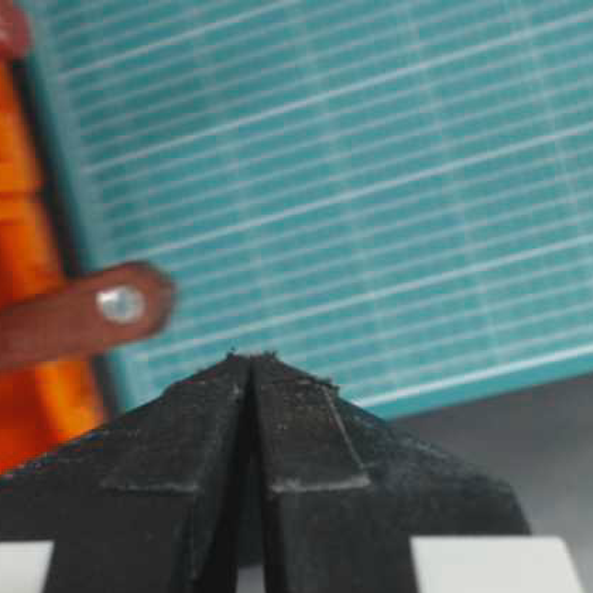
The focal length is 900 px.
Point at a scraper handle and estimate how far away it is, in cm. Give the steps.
Location: (45, 325)
Edges: (37, 298), (59, 359)
Apparent span = √((59 - 37)² + (359 - 298)²) = 65 px
Physical span ≈ 2.1 cm
Depth = focal length × physical span / apparent span = 900 × 2.1 / 65 = 29.1 cm
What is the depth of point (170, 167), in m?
0.451
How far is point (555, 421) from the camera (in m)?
0.446
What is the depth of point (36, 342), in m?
0.290
